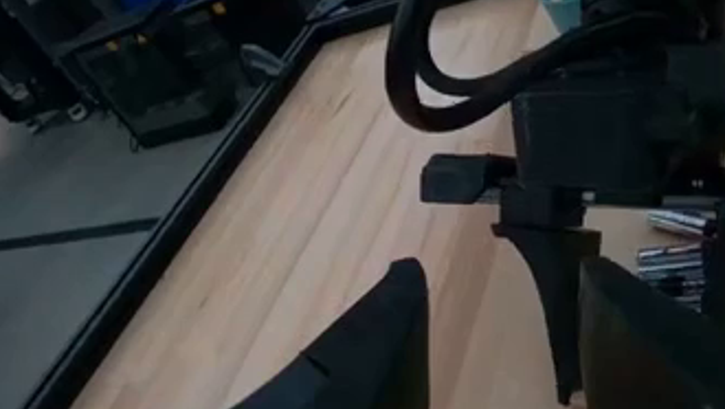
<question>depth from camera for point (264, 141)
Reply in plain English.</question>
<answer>Relative to the camera, point (264, 141) sits at a depth of 635 millimetres.</answer>
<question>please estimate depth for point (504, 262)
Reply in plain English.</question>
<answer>In camera coordinates, point (504, 262) has a depth of 376 millimetres.</answer>
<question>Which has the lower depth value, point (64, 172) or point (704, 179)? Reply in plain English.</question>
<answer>Of the two, point (64, 172) and point (704, 179), the one nearest the camera is point (704, 179).</answer>
